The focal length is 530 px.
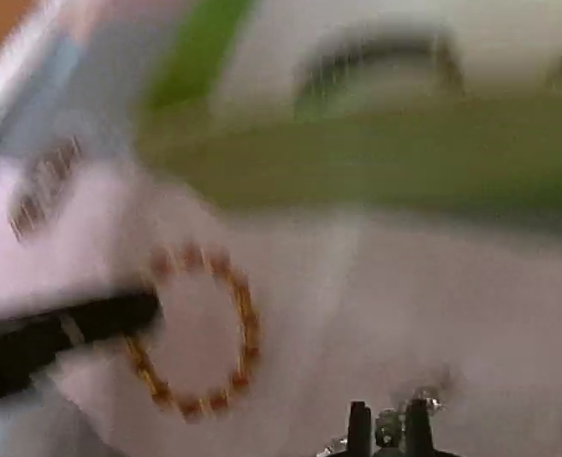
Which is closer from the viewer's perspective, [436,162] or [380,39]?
[436,162]

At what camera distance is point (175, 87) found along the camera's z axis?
220mm

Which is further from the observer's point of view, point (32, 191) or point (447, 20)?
point (32, 191)

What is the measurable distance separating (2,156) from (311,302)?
16.02 inches

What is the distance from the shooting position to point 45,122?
1.430 feet

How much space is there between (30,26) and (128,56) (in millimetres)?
318

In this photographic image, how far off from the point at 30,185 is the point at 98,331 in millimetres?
292

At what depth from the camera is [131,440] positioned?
219 mm

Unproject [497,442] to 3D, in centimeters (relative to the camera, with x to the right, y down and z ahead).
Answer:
(6.4, 6.5, 14.1)

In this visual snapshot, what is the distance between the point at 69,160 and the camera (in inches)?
14.62

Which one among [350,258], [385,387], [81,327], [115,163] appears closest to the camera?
[81,327]

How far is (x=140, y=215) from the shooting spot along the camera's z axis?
27.6cm

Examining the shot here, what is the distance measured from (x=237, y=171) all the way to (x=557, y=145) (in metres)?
0.11

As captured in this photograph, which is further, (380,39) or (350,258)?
(380,39)

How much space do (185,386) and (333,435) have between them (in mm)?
74

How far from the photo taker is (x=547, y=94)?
4.51 inches

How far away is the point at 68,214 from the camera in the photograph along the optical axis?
33.6cm

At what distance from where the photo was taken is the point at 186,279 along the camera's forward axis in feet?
0.80

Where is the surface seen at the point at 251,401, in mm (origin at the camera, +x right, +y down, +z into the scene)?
(-13, 66, 196)

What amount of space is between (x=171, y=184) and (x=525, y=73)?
185 mm

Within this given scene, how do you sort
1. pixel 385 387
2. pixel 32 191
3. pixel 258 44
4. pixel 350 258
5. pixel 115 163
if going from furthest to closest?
pixel 32 191 > pixel 115 163 > pixel 258 44 > pixel 350 258 > pixel 385 387

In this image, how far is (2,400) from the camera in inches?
3.53

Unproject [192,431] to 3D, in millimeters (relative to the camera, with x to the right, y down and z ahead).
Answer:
(-39, 81, 203)
